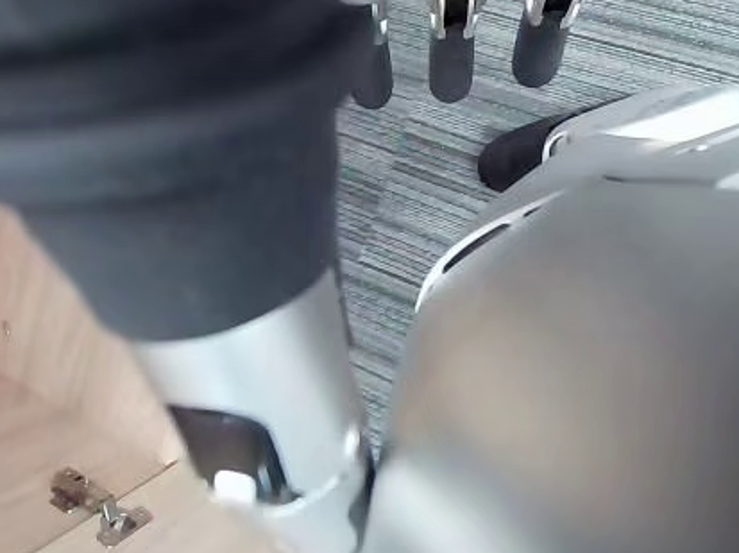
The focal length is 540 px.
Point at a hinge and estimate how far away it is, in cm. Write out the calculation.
Position in the image: (74, 493)
Edge pixels: (50, 485), (133, 532)
Apparent span = sqrt((133 - 50)^2 + (532 - 485)^2) = 95 px
Physical span: about 9.5 cm
Distance from the camera = focal length * physical span / apparent span = 540 * 9.5 / 95 = 54.0 cm
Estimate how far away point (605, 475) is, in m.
0.073
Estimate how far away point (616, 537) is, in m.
0.068
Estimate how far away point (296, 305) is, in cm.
6.4
